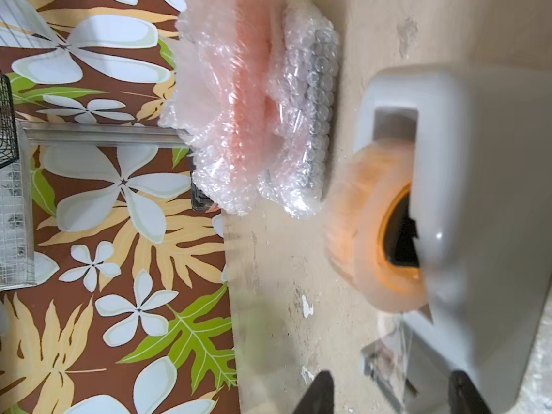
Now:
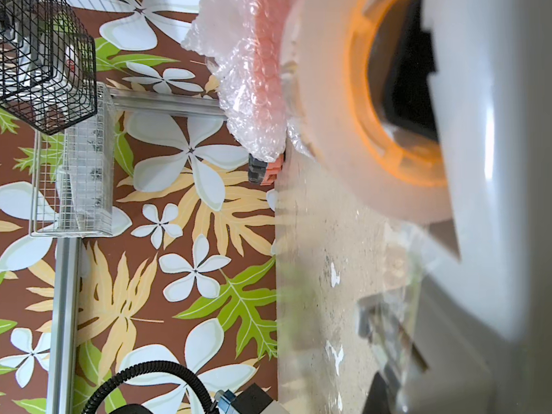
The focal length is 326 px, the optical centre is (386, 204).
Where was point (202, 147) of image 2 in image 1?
[136, 177]
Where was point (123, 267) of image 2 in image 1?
[52, 317]
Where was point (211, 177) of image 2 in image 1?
[149, 208]
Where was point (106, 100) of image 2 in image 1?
[21, 138]
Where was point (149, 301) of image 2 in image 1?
[87, 350]
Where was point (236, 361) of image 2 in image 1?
[192, 398]
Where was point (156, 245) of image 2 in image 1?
[90, 288]
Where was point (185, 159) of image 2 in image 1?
[117, 191]
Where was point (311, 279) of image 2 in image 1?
[277, 309]
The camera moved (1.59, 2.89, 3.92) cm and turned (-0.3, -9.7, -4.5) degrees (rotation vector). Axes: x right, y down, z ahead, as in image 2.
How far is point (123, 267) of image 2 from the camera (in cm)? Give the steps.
Same point in image 1: (52, 317)
Lens distortion: small, but non-square pixels can throw off triangulation
Depth ~ 71.7 cm
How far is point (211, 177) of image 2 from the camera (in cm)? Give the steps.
Same point in image 1: (149, 208)
Lens distortion: small
Corrected for the turn = (149, 208) rotated by (0.3, 9.7, 4.5) degrees = (225, 191)
Disparity in x = 225 - 211 = 14 px
Pixels from centre = 225 - 386 = -161 px
Depth = (focal length * move right - pixels from centre * move ahead) / disparity = (326 * 1.59 - (-161) * 3.92) / 14 = (518.34 - (-631.12)) / 14 = 1149.46 / 14 = 82.1 cm
